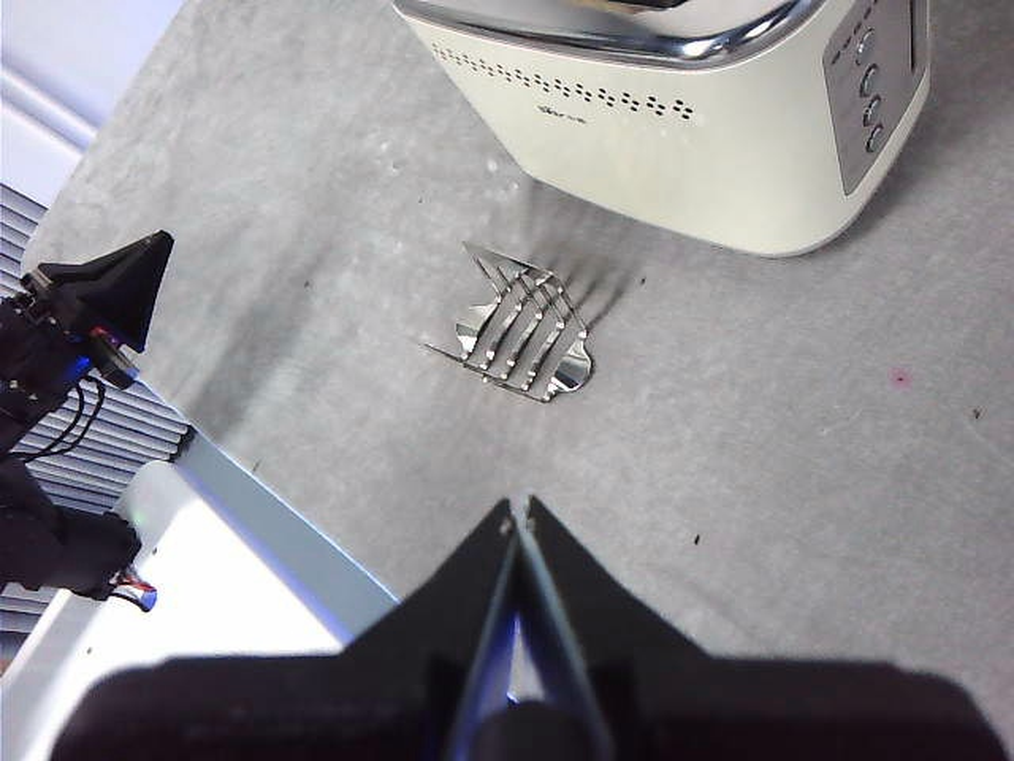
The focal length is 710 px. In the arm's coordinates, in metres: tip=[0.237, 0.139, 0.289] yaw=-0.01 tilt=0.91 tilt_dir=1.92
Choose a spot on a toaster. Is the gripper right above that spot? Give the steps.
Toaster: at (697, 111)
Spot straight below the gripper: (752, 674)
Gap right in the image ~ 0.028 m, after correcting for the viewing angle (in raw pixels, the point is left of the landing spot)
Gap up in the image ~ 0.208 m
Image right, in the arm's axes = (cos(yaw), sin(yaw)) = (cos(-0.01), sin(-0.01)) = (1.000, -0.010)
Image up, in the arm's axes = (-sin(yaw), cos(yaw)) = (0.010, 1.000)
Move = gap right * image right + gap up * image up = 0.028 * (1.000, -0.010) + 0.208 * (0.010, 1.000) = (0.030, 0.208) m
New position = tip + move = (0.237, 0.139) + (0.030, 0.208) = (0.267, 0.347) m
Length of the move = sqrt(0.030**2 + 0.208**2) = 0.210 m
Lined up (within 0.02 m)? 0.210 >= 0.02, so no
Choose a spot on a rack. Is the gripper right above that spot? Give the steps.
Rack: at (522, 325)
Spot straight below the gripper: (752, 674)
Gap right in the image ~ -0.119 m
Gap up in the image ~ 0.220 m
Image right, in the arm's axes = (cos(yaw), sin(yaw)) = (cos(-0.01), sin(-0.01)) = (1.000, -0.010)
Image up, in the arm's axes = (-sin(yaw), cos(yaw)) = (0.010, 1.000)
Move = gap right * image right + gap up * image up = -0.119 * (1.000, -0.010) + 0.220 * (0.010, 1.000) = (-0.117, 0.221) m
New position = tip + move = (0.237, 0.139) + (-0.117, 0.221) = (0.120, 0.360) m
Length of the move = sqrt((-0.117)**2 + 0.221**2) = 0.250 m
Lined up (within 0.02 m)? 0.250 >= 0.02, so no
